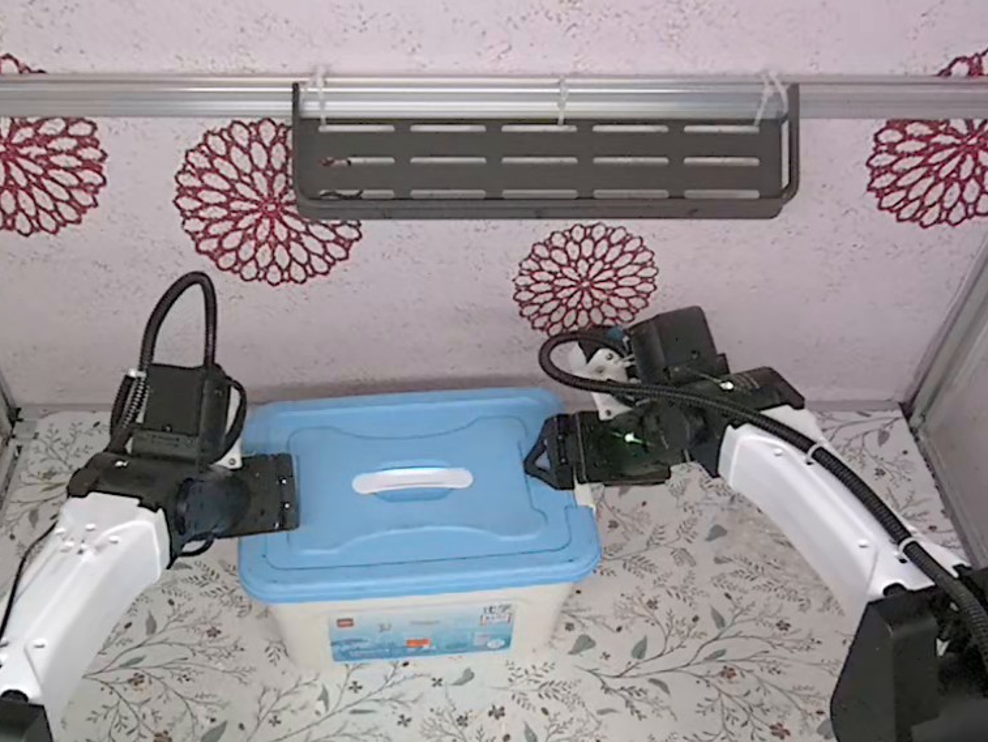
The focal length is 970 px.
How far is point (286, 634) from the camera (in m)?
0.952
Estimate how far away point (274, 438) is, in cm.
96.9
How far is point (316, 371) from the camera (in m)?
1.247
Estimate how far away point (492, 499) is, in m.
0.921
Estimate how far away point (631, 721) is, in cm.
96.8
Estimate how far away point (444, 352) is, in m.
1.228
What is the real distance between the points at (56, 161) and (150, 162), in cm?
9.9
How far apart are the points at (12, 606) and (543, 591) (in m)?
0.510
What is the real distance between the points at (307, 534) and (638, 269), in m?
0.530
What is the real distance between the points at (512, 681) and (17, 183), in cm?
74.0
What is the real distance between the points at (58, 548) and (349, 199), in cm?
61.3
